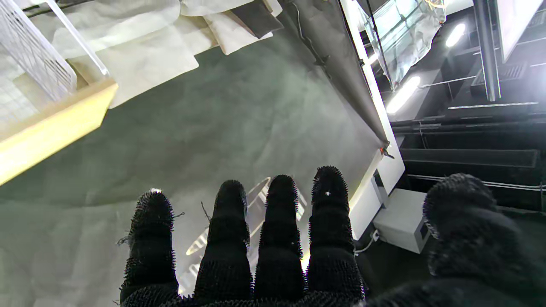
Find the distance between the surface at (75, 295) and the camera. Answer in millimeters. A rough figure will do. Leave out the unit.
556

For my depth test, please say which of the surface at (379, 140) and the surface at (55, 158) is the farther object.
surface at (379, 140)

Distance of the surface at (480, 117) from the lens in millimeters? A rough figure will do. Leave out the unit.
3124

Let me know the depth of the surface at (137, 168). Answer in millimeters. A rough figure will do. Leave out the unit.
638

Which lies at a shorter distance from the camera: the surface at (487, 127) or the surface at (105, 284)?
surface at (105, 284)

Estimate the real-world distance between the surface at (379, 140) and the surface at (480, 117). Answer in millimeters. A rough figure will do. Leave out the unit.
2765

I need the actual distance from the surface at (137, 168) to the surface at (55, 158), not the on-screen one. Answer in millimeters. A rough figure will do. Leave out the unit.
176

